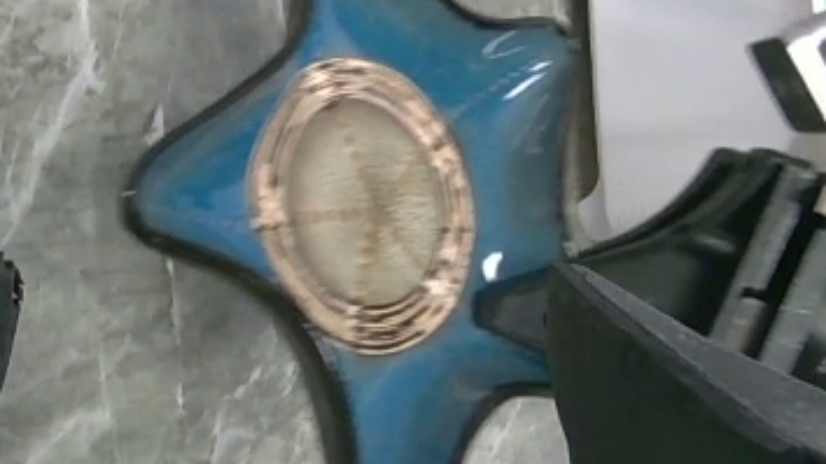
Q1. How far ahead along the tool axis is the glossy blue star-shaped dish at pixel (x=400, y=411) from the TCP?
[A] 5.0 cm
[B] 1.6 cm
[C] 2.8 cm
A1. A

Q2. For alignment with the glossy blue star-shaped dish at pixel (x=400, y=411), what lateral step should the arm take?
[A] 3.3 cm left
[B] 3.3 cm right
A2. B

